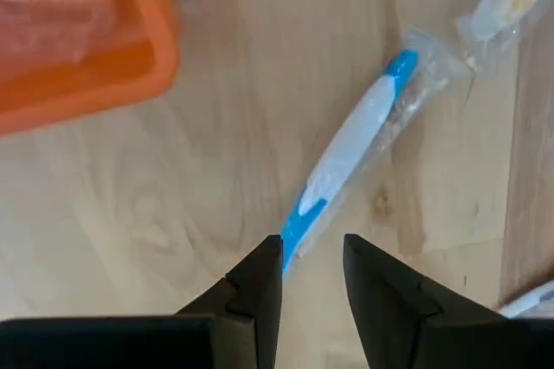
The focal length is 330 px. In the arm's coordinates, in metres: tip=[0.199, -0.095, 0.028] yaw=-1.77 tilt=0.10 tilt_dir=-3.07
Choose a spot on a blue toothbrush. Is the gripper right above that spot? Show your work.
Blue toothbrush: at (347, 164)
Where the gripper would land: (302, 200)
Offset right in the image ≈ 0.017 m
Offset up in the image ≈ 0.017 m
Image right, in the arm's axes = (cos(yaw), sin(yaw)) = (cos(-1.77), sin(-1.77)) = (-0.198, -0.980)
Image up, in the arm's axes = (-sin(yaw), cos(yaw)) = (0.980, -0.198)
Move = offset right × image right + offset up × image up = 0.017 × (-0.198, -0.980) + 0.017 × (0.980, -0.198) = (0.013, -0.020) m
Target = tip + move = (0.199, -0.095) + (0.013, -0.020) = (0.212, -0.115) m
Distance to move = √(0.013² + (-0.020)²) = 0.024 m
Lined up (within 0.02 m)? 0.024 ≥ 0.02, so no
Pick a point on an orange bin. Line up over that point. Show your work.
Orange bin: at (61, 57)
Where the gripper would land: (302, 200)
Offset right in the image ≈ -0.085 m
Offset up in the image ≈ 0.056 m
Image right, in the arm's axes = (cos(yaw), sin(yaw)) = (cos(-1.77), sin(-1.77)) = (-0.198, -0.980)
Image up, in the arm's axes = (-sin(yaw), cos(yaw)) = (0.980, -0.198)
Move = offset right × image right + offset up × image up = -0.085 × (-0.198, -0.980) + 0.056 × (0.980, -0.198) = (0.072, 0.072) m
Target = tip + move = (0.199, -0.095) + (0.072, 0.072) = (0.271, -0.023) m
Distance to move = √(0.072² + 0.072²) = 0.102 m
Lined up already (within 0.02 m)? 0.102 ≥ 0.02, so no
